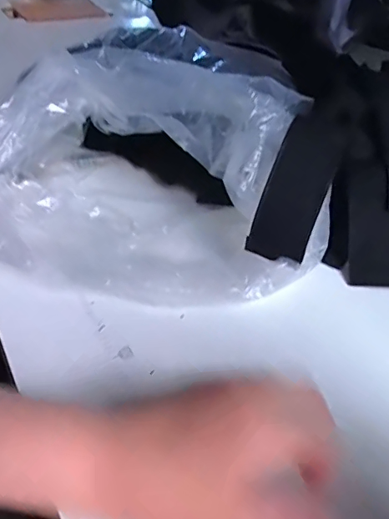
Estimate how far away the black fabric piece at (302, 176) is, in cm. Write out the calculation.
Opposite edges: (327, 111), (267, 259)
Real size ≈ 13.5 cm
Size in pixels = √((327 − 267)² + (259 − 111)²) = 160 px
Focal length ≈ 470 px
Depth = focal length × real size ÷ size in pixels = 470 × 13.5 ÷ 160 = 39.7 cm
